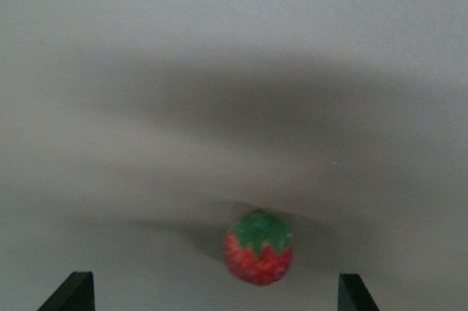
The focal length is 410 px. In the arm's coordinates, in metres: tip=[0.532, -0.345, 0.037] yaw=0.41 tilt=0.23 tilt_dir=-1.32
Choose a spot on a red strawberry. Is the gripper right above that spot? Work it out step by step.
Red strawberry: at (257, 244)
Spot straight below the gripper: (222, 242)
Gap right in the image ≈ 0.016 m
Gap up in the image ≈ 0.003 m
Image right, in the arm's axes = (cos(yaw), sin(yaw)) = (cos(0.41), sin(0.41)) = (0.917, 0.399)
Image up, in the arm's axes = (-sin(yaw), cos(yaw)) = (-0.399, 0.917)
Move = gap right × image right + gap up × image up = 0.016 × (0.917, 0.399) + 0.003 × (-0.399, 0.917) = (0.013, 0.009) m
Goal = tip + move = (0.532, -0.345) + (0.013, 0.009) = (0.545, -0.336) m
Distance to move = √(0.013² + 0.009²) = 0.016 m
Lined up (within 0.02 m)? 0.016 < 0.02, so yes
